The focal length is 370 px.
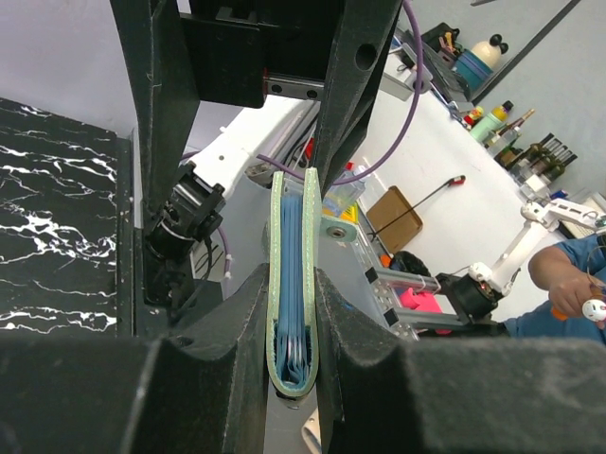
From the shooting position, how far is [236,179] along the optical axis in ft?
1.569

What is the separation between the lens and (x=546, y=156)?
6.830 feet

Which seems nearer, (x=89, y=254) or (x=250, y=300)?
(x=250, y=300)

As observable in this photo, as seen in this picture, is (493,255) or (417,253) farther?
(417,253)

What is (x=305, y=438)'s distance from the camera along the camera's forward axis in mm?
475

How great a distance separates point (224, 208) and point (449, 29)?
2874 mm

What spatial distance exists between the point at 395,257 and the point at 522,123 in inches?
47.61

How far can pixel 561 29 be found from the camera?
2261mm

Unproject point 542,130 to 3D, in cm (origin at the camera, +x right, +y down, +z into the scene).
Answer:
(149.3, -60.2, 222.5)

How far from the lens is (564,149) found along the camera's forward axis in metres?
2.075

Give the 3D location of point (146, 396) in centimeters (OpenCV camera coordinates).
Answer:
(-1.2, 1.4, 3.0)

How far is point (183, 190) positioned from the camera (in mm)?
462

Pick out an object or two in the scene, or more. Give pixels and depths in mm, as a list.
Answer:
- holder (292, 245): 122 mm

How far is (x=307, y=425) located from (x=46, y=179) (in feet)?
1.607

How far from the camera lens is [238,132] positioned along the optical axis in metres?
0.474

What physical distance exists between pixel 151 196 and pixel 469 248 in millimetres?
2305

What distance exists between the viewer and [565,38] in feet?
7.341
